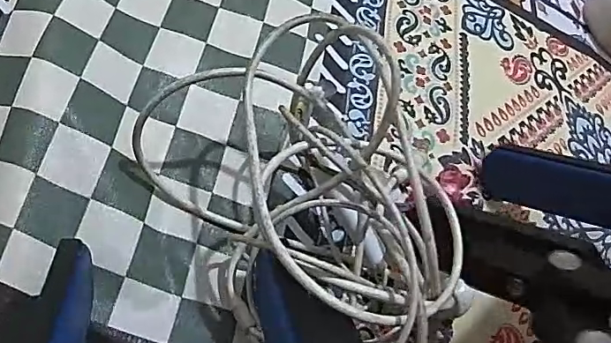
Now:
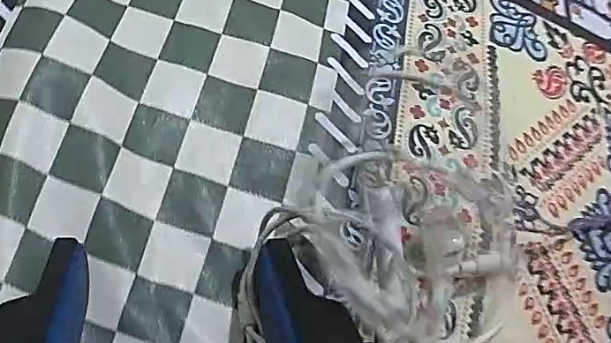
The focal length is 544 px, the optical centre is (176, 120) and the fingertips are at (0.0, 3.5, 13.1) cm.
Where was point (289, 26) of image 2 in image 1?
[280, 3]
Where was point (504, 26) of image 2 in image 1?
[475, 17]
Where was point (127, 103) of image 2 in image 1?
[132, 66]
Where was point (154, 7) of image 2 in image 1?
out of view
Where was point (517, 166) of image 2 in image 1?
[485, 142]
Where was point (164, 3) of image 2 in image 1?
out of view
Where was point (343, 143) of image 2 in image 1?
[329, 111]
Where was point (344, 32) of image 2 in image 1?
[330, 12]
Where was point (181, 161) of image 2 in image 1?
[183, 121]
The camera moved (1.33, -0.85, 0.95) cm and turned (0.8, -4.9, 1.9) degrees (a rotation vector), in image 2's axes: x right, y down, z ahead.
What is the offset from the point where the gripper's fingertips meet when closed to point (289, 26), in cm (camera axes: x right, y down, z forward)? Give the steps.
Same point in image 1: (280, 3)
Lens distortion: small
Corrected for the turn = (280, 3) rotated by (-0.8, 4.9, -1.9) degrees = (325, 4)
Parallax in x = 325 − 289 = 36 px
Pixels from centre = 325 − 176 = 149 px
Depth = (focal length × move right − pixels from centre × move ahead) / parallax = (544 × 1.33 − 149 × 0.95) / 36 = (723.52 − 141.55) / 36 = 581.97 / 36 = 16.2 cm
Right of the camera ≈ 3.5 cm
Down from the camera ≈ -2.9 cm
Offset = (right, down, depth) − fingertips = (3.5, -2.9, 16.2) − (0.0, 3.5, 13.1) = (3.5, -6.4, 3.1) cm
Between the fingers? no
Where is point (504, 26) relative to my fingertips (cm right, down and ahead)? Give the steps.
Same point in image 1: (475, 17)
Lens distortion: too large to triangulate
Depth ≈ 17.1 cm
Right of the camera ≈ 12.0 cm
Down from the camera ≈ -3.4 cm
Offset = (right, down, depth) − fingertips = (12.0, -3.4, 17.1) − (0.0, 3.5, 13.1) = (12.0, -6.9, 4.0) cm
Between the fingers? no
